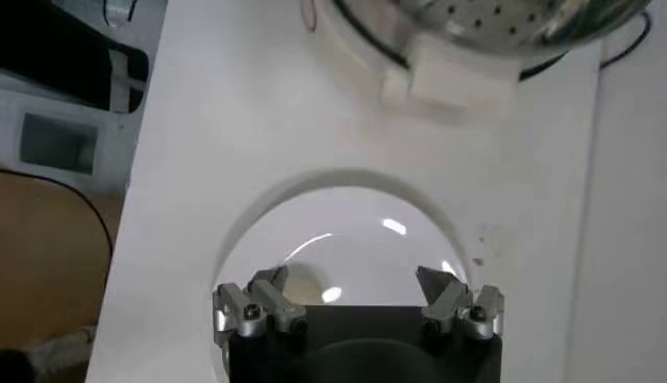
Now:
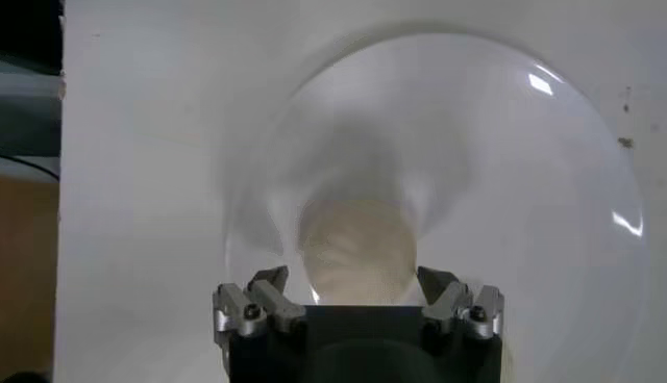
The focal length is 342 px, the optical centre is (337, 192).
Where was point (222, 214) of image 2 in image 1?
[211, 273]
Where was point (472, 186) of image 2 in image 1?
[371, 277]
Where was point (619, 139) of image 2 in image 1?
[474, 259]
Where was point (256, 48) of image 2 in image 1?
[250, 173]
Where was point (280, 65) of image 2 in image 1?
[263, 185]
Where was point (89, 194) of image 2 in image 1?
[132, 249]
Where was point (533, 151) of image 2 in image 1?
[413, 261]
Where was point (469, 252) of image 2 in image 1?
hidden
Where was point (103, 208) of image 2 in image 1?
[139, 259]
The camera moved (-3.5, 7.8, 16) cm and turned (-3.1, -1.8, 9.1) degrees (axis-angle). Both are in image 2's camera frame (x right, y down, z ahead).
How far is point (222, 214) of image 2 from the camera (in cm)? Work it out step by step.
Match in image 1: (211, 273)
Lens distortion: small
With the camera's turn undone = (211, 273) rotated by (3.1, 1.8, -9.1) degrees = (237, 271)
Disparity in y = 271 − 214 = 57 px
Pixels from centre = 271 − 192 = 79 px
Depth = (focal length × move down − pixels from centre × move ahead) / disparity = (342 × 7.8 − 79 × 16) / 57 = (2667.6 − 1264) / 57 = 1403.6 / 57 = 24.6 cm
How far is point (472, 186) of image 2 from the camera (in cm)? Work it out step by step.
Match in image 1: (371, 277)
Lens distortion: small
With the camera's turn undone = (371, 277) rotated by (3.1, 1.8, -9.1) degrees = (393, 251)
Disparity in x = 393 − 472 = -79 px
Pixels from centre = 393 − 337 = 56 px
Depth = (focal length × move right − pixels from centre × move ahead) / disparity = (342 × (-3.5) − 56 × 16) / (-79) = (-1197 − 896) / (-79) = -2093 / (-79) = 26.5 cm
